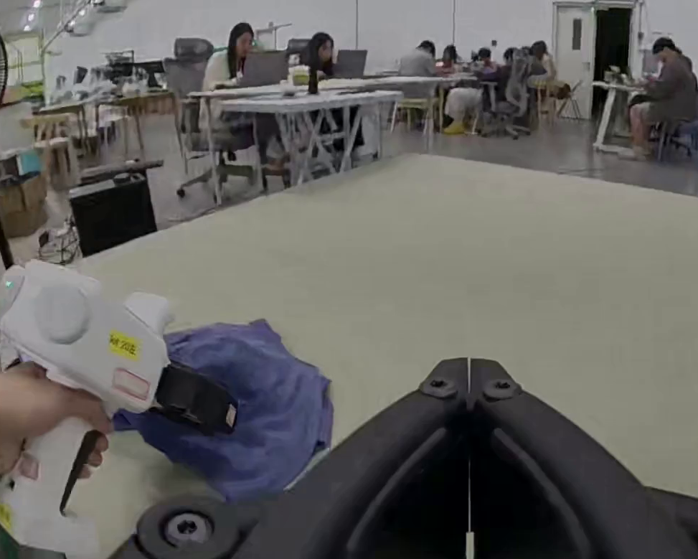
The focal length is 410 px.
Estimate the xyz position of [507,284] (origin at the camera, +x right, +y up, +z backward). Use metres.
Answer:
(0.258, -0.014, -0.639)

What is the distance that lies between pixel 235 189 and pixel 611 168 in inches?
128.32

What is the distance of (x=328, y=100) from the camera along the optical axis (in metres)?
1.21

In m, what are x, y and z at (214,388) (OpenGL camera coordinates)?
(-0.123, -0.099, -0.356)

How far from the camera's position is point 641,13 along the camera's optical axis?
417.2 centimetres

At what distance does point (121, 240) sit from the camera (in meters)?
1.73

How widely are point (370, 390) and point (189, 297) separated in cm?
37.2

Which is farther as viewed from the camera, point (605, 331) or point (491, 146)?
point (491, 146)

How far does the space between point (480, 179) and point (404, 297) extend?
715mm

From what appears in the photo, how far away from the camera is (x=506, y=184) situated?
1125mm

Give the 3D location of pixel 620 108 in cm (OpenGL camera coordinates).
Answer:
(280.4, 172.4, -330.0)

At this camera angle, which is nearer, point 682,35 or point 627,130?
point 627,130

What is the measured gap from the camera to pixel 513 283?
64.1 cm

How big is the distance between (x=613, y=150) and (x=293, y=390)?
431.6 centimetres

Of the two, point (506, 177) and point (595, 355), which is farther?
point (506, 177)

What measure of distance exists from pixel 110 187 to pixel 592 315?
1839mm

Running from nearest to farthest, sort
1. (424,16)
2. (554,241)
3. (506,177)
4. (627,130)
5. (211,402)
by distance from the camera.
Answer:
(211,402) → (554,241) → (506,177) → (627,130) → (424,16)

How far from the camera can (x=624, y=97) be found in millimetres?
3225

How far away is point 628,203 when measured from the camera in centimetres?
91.1

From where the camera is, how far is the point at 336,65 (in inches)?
105.92

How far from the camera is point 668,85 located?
8.372ft

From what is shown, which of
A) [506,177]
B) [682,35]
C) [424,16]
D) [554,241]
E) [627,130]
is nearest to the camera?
[554,241]

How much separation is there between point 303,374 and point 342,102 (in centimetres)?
104.1
